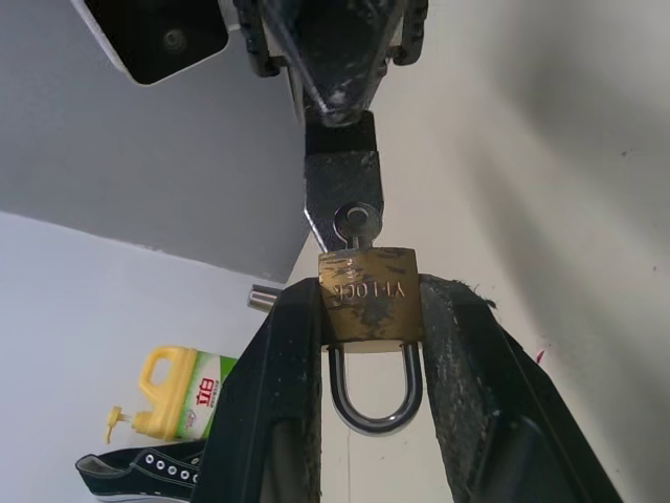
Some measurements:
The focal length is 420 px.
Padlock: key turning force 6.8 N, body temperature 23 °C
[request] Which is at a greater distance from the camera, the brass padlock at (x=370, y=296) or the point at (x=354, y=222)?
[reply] point at (x=354, y=222)
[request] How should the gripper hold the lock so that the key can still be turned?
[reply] Grip the lock firmly by the sides of its body and keep the keyhole clear.
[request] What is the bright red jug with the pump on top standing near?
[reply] The jug is yellow, not red; it's near a shoe.
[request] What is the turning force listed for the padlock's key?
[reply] 6.8 N
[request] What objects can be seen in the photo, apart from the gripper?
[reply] A padlock, a key, a yellow bottle and a shoe
